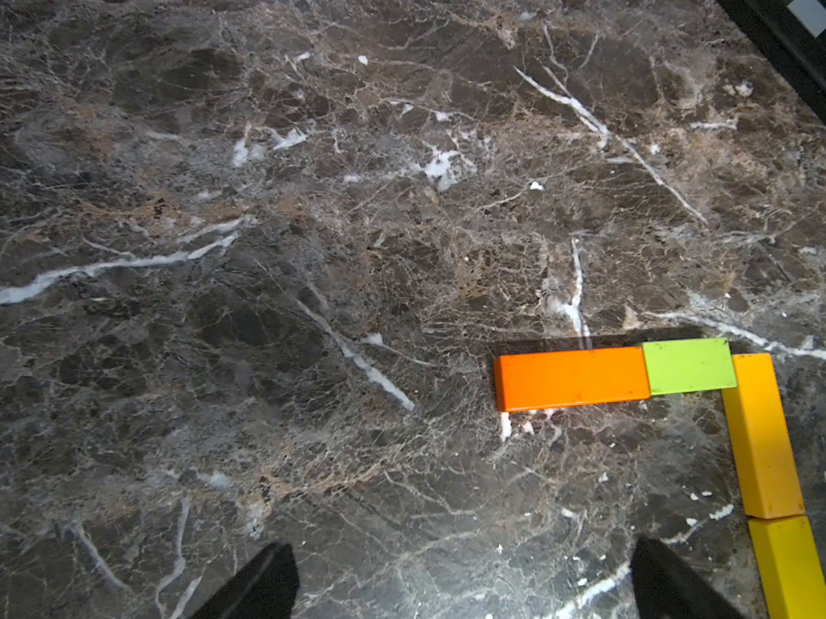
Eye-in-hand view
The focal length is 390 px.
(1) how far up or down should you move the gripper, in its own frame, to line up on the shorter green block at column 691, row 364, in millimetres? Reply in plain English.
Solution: The gripper's vertical error to the shorter green block at column 691, row 364, expressed in its own frame, is 33 mm down.
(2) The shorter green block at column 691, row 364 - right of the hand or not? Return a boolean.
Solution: true
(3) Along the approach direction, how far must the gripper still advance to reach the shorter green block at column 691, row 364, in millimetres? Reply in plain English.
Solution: Moving straight along its axis, the tool tip reaches the level of the shorter green block at column 691, row 364 after 141 mm.
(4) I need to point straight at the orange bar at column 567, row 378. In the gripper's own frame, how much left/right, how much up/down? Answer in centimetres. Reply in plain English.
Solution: In the gripper's frame, pointing the fingers straight at the orange bar at column 567, row 378 calls for a shift of 6.1 cm right and 3.2 cm down.
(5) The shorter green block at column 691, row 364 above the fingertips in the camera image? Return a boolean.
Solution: True.
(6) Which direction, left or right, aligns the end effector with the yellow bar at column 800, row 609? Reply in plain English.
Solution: The yellow bar at column 800, row 609 lies to the gripper's right.
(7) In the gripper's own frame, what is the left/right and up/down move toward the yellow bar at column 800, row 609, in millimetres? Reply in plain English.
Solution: The in-plane displacement from the gripper axis to the yellow bar at column 800, row 609 amounts to 191 mm right and 138 mm down.
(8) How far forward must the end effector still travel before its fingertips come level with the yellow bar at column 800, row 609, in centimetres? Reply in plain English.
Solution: The approach depth from the fingertips to the yellow bar at column 800, row 609 is about 6.8 cm.
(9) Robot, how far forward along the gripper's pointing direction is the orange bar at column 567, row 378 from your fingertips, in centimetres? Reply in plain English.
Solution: The gripper's remaining advance to be level with the orange bar at column 567, row 378 is 12.4 cm.
